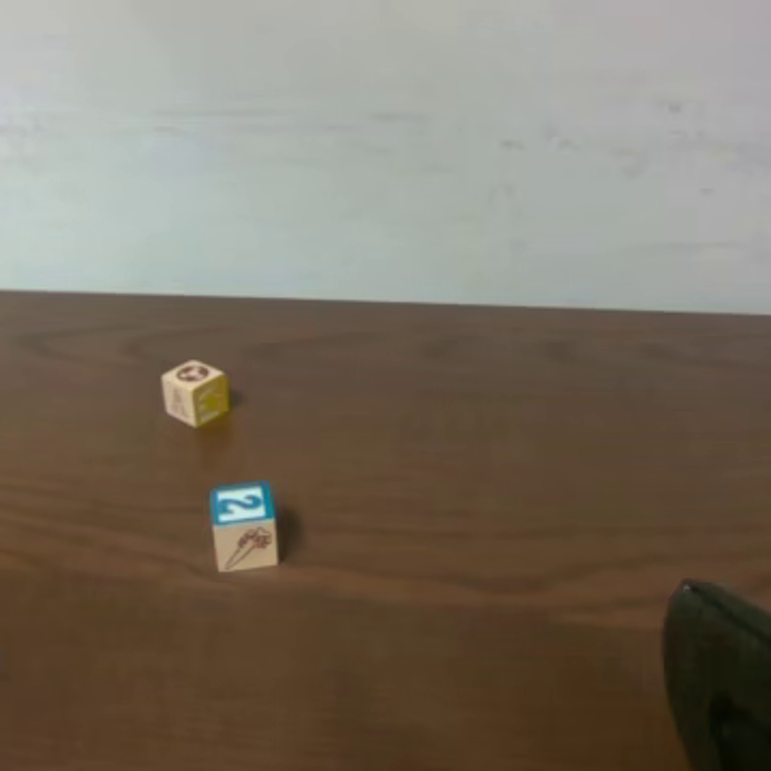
Operator: Which side edge of the image is the block at pixel (243, 502) not close to, right or left?
Robot: right
Operator: After a vertical flip (top swapped with bottom), which half of the image would the cube at pixel (195, 384) be in, right or left?
Robot: left
Operator: Reading the image from its top edge downward, does the cube at pixel (195, 384) come after the block at pixel (243, 502)?
Robot: no
Operator: Which vertical edge of the frame is the closest one to the block at pixel (243, 502), right or left?
Robot: left
